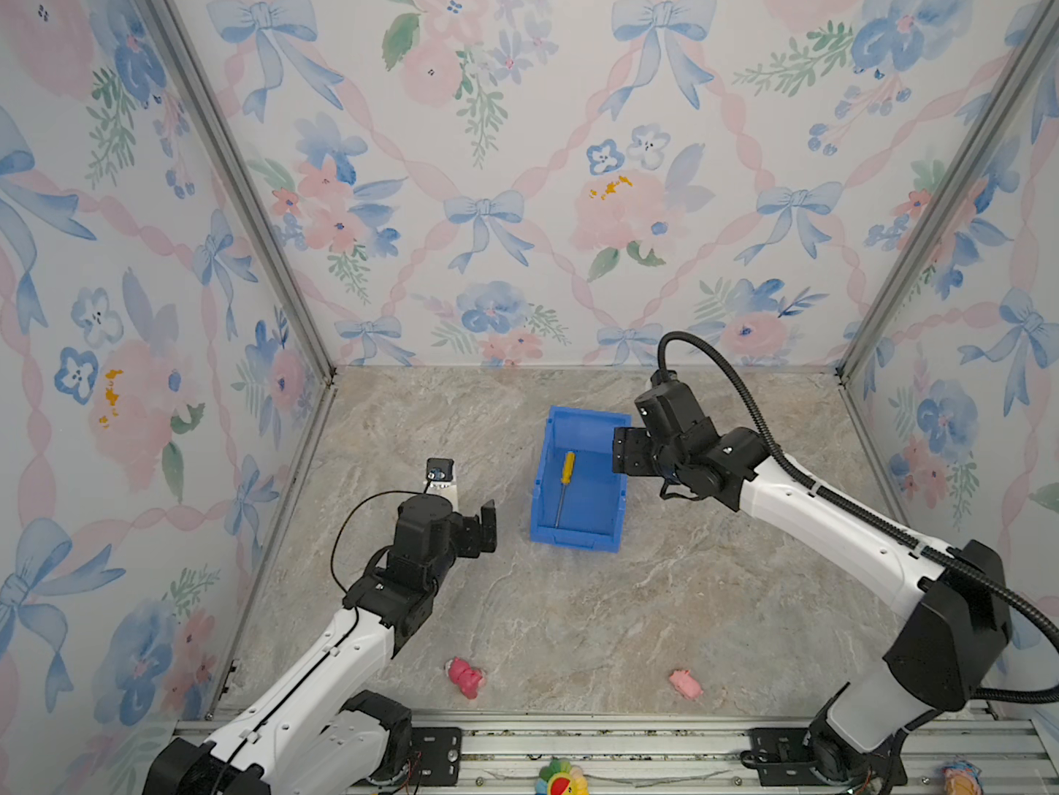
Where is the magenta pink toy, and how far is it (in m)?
(469, 681), 0.791 m
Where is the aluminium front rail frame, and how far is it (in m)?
(515, 776), 0.747 m
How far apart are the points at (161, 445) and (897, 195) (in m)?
1.22
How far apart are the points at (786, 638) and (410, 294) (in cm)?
93.1
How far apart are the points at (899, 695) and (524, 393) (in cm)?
83.7
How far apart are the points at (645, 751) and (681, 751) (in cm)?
5.0
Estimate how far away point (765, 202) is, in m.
0.96
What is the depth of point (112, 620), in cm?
66.5
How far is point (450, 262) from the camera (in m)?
1.06
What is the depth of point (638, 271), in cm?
107.1
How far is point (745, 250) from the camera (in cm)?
103.7
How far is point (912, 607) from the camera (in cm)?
43.9
